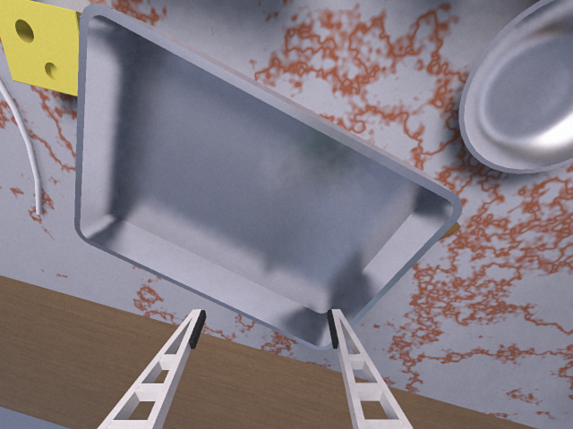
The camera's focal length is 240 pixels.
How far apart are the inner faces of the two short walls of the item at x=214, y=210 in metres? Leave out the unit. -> 0.25
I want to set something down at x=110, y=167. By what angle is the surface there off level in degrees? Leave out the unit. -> 90
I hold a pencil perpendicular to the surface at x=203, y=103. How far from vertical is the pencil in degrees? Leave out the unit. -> 0
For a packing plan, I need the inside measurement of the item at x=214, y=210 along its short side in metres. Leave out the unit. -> 0.17
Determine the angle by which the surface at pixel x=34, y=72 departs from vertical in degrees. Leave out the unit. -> 90
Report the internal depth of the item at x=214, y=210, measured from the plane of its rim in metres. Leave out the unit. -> 0.04
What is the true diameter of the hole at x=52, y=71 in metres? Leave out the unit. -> 0.01
